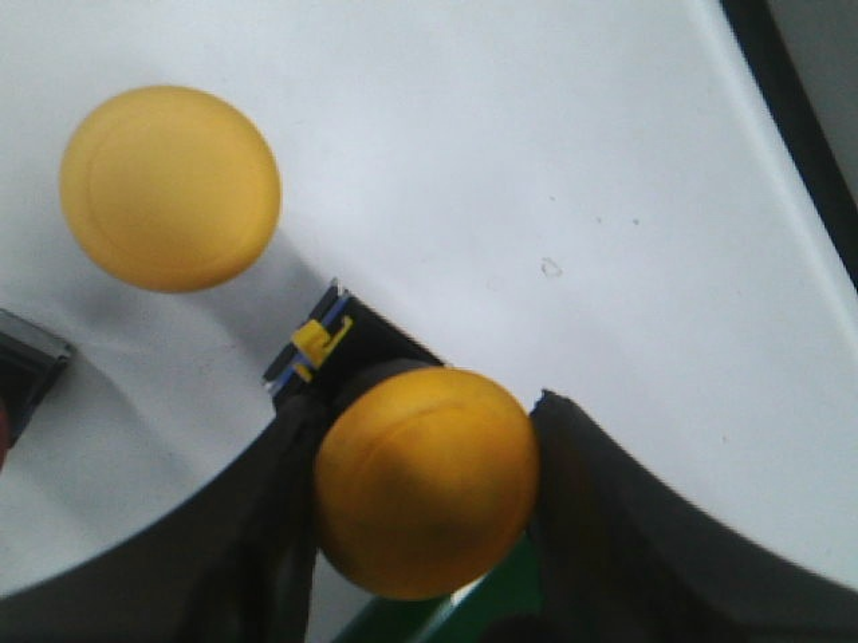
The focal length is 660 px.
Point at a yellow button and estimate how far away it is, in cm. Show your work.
Pixel: (170, 180)
Opposite edges: (170, 86), (170, 291)
Size in pixels = 291 - 86 = 205 px
Actual size ~ 3.8 cm
Depth = focal length * actual size / size in pixels = 660 * 3.8 / 205 = 12.2 cm
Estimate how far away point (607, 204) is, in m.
0.25
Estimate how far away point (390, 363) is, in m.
0.14
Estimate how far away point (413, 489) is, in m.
0.10
